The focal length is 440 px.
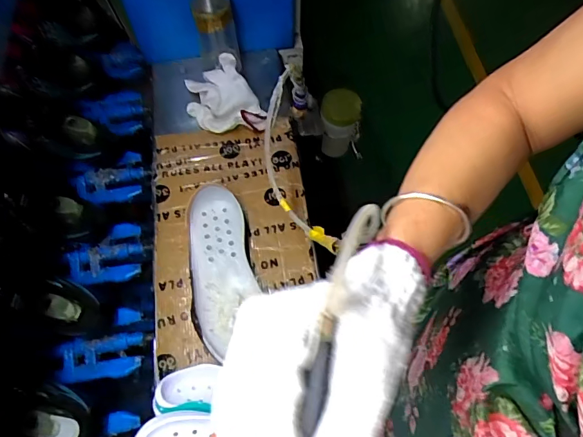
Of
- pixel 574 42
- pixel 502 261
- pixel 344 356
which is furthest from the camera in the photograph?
pixel 502 261

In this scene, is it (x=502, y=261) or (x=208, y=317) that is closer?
(x=502, y=261)

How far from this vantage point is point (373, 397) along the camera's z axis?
0.20 meters

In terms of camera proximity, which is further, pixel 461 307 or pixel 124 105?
pixel 124 105

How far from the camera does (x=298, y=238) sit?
25.39 inches

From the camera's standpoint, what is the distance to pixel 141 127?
2.519 feet

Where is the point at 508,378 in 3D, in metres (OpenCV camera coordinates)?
(0.140, 0.103, 0.280)

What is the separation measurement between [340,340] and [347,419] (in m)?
0.03

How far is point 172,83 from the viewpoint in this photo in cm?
74.0

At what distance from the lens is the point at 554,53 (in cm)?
28.6

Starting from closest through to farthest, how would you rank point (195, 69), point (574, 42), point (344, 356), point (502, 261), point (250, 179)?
point (344, 356) < point (574, 42) < point (502, 261) < point (250, 179) < point (195, 69)

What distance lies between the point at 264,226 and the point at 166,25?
356 mm

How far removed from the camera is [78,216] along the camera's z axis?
606 mm

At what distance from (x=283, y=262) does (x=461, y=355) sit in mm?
331

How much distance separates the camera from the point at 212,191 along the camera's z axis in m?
0.64

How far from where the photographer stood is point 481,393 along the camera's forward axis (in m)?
0.29

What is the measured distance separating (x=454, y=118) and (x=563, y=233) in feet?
0.42

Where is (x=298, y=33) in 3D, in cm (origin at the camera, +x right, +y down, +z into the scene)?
(1.3, -35.5, 83.5)

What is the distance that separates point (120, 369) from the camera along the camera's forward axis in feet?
1.93

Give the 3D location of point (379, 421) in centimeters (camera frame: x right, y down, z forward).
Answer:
(4.0, 9.1, 19.6)

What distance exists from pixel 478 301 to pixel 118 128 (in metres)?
0.63

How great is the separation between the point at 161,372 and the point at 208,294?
113 millimetres
